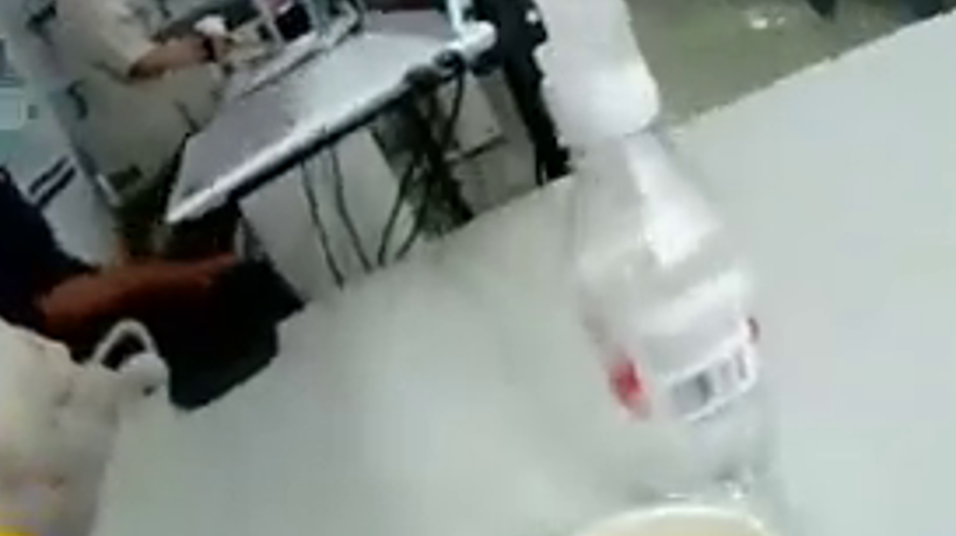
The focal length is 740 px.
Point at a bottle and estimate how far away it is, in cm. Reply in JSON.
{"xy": [660, 278], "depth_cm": 21.4}
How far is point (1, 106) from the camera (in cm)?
311.3
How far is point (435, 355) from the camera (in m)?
0.460
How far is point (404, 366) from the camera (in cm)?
46.6
